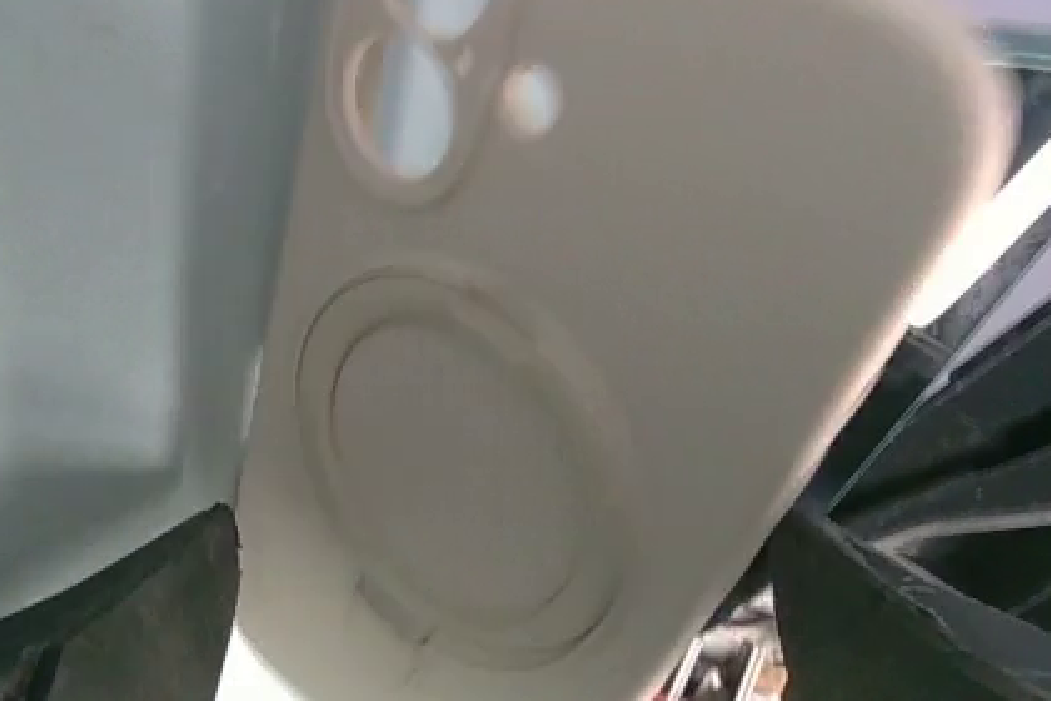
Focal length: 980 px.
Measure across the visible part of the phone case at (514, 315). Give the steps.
Physical span ≈ 7.5 cm
Opposite edges: (299, 179), (794, 492)
Span in pixels = √((794 - 299)² + (492 - 179)²) = 586 px
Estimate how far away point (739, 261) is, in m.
0.099
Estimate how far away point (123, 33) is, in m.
0.096
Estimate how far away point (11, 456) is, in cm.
11.1
